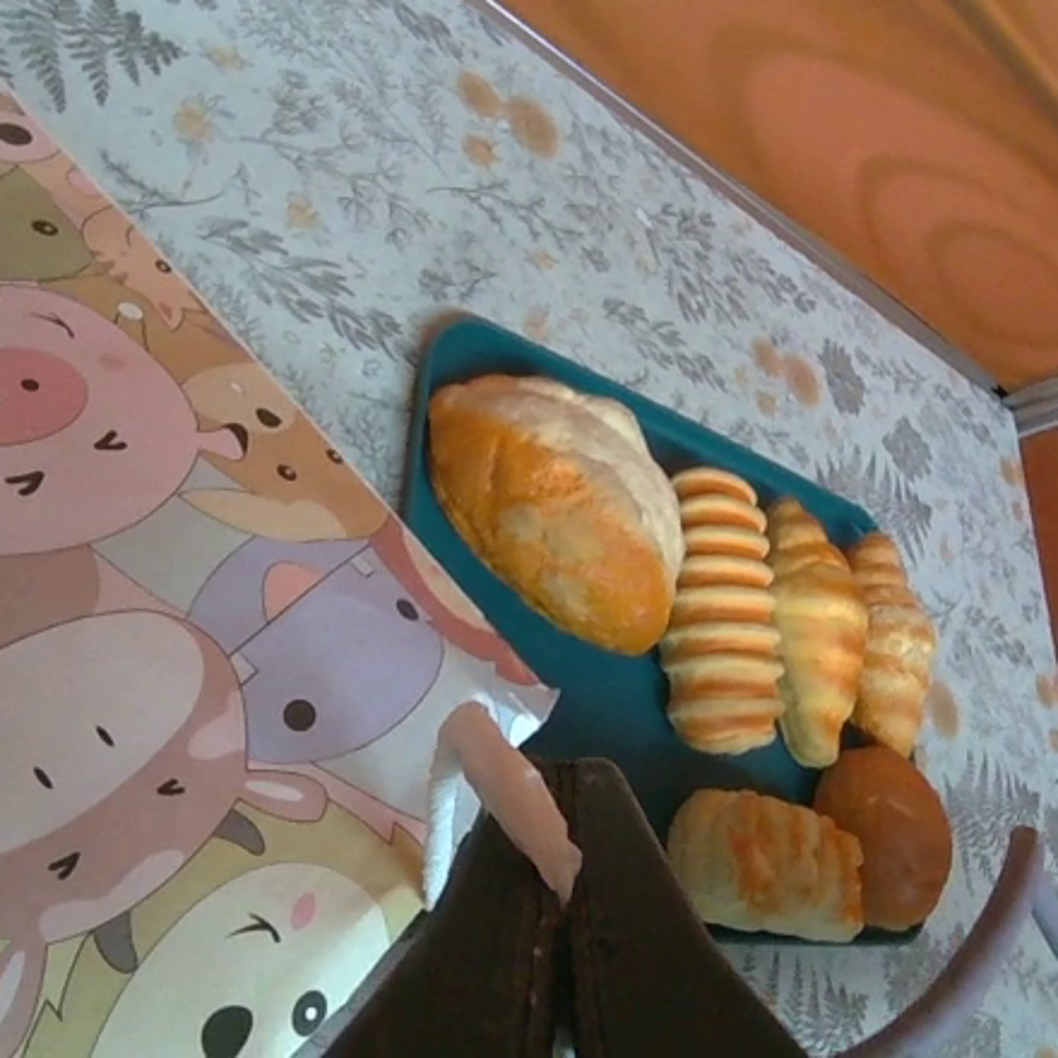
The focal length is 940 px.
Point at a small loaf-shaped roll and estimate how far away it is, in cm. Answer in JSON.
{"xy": [761, 864], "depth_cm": 41.7}
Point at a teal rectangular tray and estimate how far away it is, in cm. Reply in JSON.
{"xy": [611, 715], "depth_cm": 44.3}
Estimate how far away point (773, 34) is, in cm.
61.5
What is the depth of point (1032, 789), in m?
0.71
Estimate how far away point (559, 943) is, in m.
0.07
